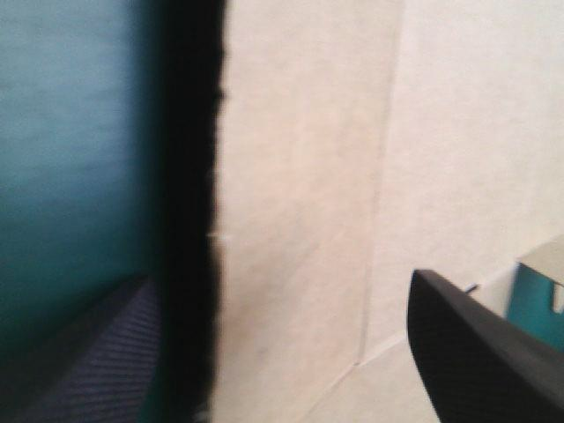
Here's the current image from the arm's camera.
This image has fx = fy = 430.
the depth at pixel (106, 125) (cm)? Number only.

9.9

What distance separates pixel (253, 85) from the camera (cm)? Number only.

12.2

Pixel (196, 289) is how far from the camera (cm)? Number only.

12.7

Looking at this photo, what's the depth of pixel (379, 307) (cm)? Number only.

19.8

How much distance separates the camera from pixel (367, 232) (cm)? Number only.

17.7

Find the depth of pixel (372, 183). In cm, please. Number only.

17.1

